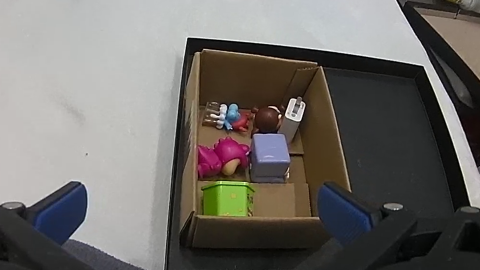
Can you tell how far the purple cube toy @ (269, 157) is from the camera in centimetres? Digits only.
37.2
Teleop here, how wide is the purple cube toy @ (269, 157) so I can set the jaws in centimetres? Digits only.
4.2
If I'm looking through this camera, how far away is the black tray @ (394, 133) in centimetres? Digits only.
46.8
